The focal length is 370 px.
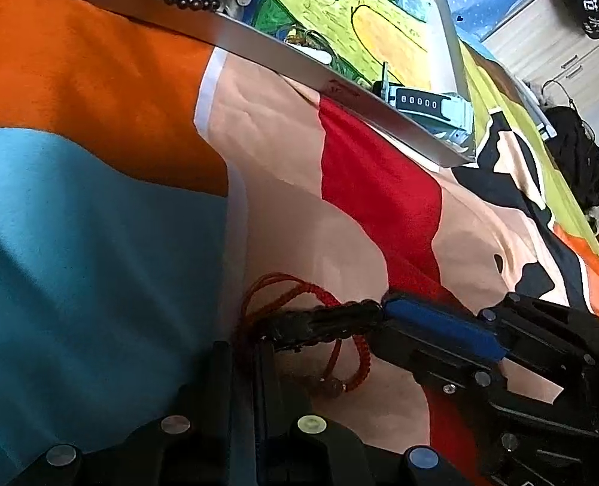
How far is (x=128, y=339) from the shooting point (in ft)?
0.295

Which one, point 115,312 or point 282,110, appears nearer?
point 115,312

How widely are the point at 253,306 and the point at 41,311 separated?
7.0 cm

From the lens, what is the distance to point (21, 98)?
3.31 inches

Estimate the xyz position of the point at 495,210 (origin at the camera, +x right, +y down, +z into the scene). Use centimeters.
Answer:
(23.6, -4.0, 39.5)

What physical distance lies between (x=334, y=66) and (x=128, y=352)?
0.230m

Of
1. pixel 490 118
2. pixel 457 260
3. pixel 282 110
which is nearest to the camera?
pixel 282 110

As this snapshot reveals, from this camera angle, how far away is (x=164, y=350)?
0.315ft

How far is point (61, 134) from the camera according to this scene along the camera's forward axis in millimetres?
90

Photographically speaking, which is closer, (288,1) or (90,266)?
(90,266)

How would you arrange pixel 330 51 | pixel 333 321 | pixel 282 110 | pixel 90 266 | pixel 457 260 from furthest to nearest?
pixel 457 260 > pixel 330 51 > pixel 282 110 > pixel 333 321 > pixel 90 266

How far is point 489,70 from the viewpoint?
552 mm

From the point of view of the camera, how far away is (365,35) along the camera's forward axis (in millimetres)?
275

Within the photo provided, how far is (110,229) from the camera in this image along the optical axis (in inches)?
3.74

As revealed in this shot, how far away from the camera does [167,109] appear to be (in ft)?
0.441

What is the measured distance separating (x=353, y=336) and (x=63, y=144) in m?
0.123

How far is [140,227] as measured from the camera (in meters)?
0.103

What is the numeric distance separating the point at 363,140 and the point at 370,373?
164 millimetres

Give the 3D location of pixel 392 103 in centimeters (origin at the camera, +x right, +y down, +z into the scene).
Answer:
(7.1, -10.1, 25.0)

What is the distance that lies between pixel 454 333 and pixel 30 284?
153 millimetres

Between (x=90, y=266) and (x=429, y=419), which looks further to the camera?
(x=429, y=419)

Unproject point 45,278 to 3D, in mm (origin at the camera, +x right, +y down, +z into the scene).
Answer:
(-65, 9, 79)

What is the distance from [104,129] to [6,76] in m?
0.042
